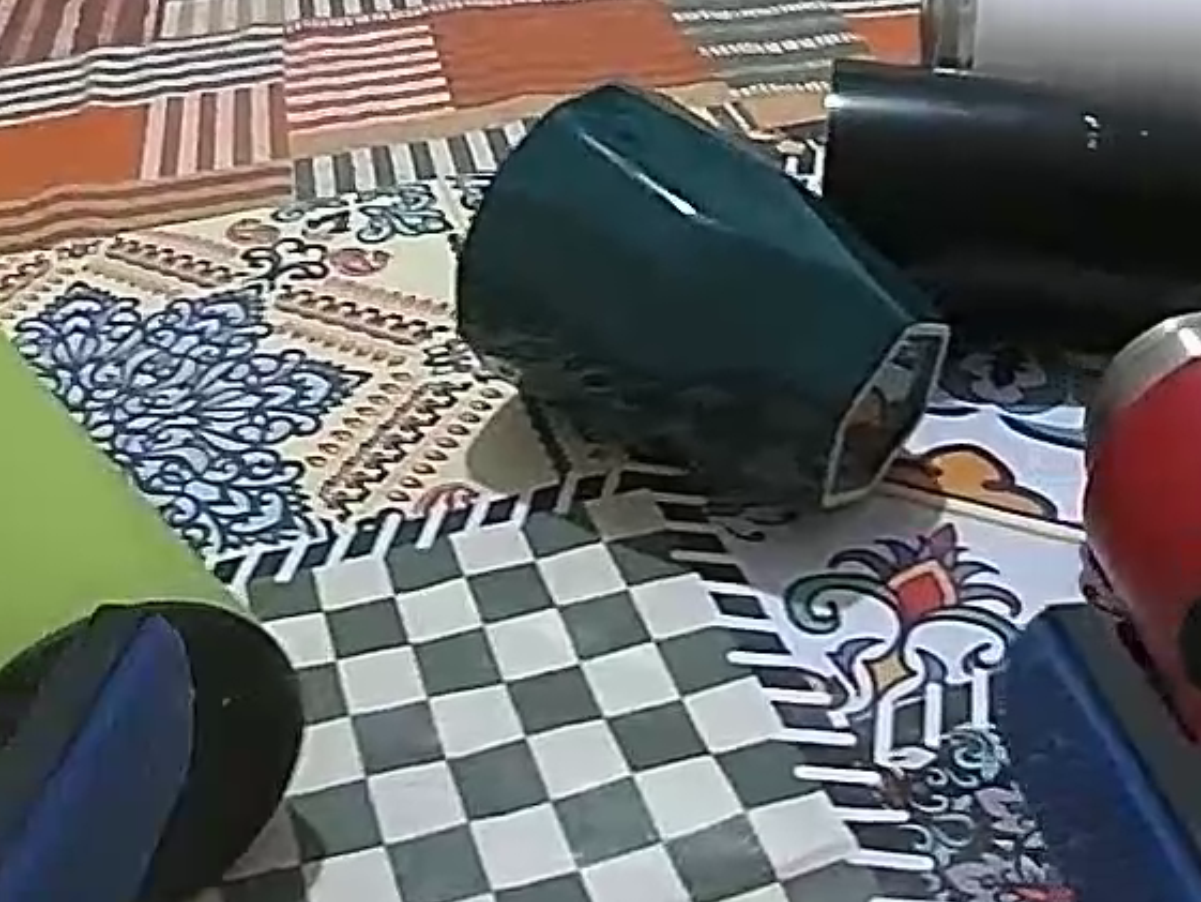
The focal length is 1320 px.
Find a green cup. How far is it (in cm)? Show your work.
Position in the image: (664, 296)
Edges: (626, 445), (776, 168)
Apparent size = sqrt((776 - 626)^2 + (445 - 168)^2) = 315 px
Physical size: about 6.5 cm
Distance = focal length * physical size / apparent size = 1320 * 6.5 / 315 = 27.2 cm
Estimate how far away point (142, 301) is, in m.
0.36
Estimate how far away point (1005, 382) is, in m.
0.31
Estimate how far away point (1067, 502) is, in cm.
27.0
